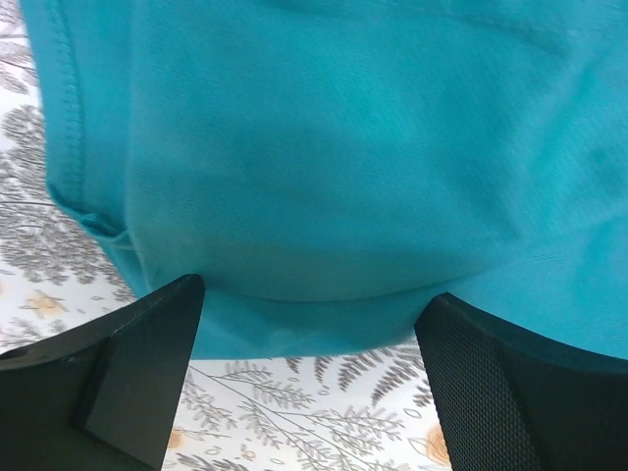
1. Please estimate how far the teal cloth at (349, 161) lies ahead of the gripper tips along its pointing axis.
around 1.9 cm
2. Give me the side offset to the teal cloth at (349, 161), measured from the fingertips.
1.6 cm to the right
